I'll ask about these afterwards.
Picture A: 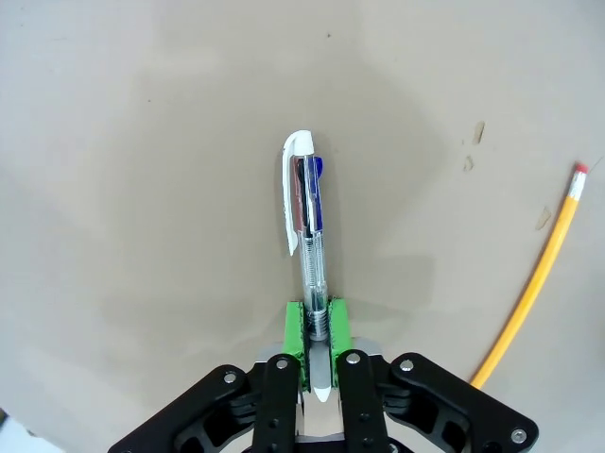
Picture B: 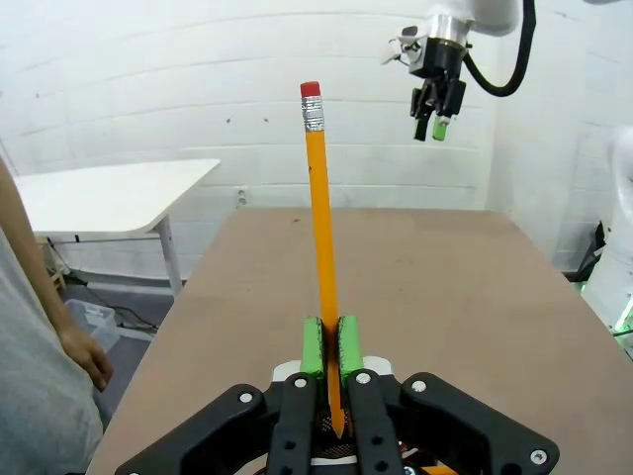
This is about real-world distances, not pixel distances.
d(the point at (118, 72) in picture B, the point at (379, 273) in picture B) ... 1593 mm
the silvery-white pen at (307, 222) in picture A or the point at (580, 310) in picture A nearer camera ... The silvery-white pen at (307, 222) in picture A
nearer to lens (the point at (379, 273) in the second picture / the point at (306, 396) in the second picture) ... The point at (306, 396) in the second picture
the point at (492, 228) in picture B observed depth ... 653 mm
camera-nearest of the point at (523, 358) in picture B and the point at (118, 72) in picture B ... The point at (523, 358) in picture B
